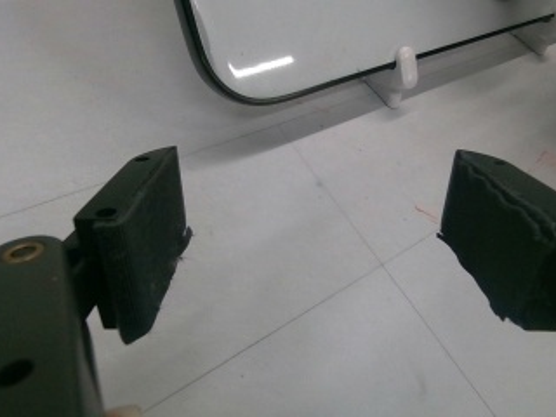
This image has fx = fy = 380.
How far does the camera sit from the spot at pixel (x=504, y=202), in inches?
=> Roughly 3.2 inches.
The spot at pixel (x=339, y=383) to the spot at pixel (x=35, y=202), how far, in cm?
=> Just about 14.3 centimetres.
